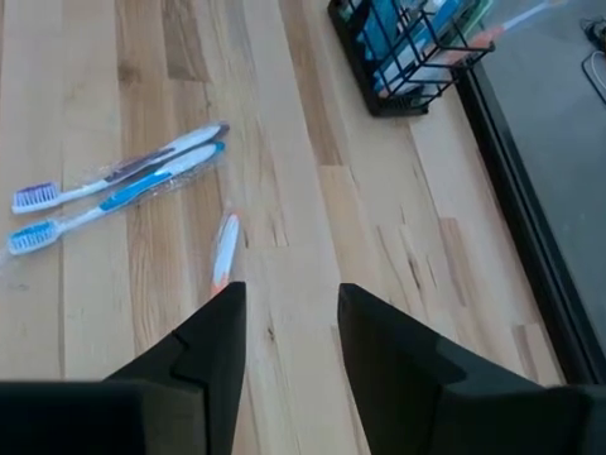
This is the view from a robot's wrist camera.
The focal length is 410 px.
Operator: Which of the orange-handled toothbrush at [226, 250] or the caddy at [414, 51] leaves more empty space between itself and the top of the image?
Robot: the orange-handled toothbrush
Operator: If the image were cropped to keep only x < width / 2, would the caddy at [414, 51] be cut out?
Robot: yes
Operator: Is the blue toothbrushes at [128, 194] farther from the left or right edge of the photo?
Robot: right
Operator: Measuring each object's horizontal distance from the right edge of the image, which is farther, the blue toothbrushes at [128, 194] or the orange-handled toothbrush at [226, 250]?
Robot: the blue toothbrushes
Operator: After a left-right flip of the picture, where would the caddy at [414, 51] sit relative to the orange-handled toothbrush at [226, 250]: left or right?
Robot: left
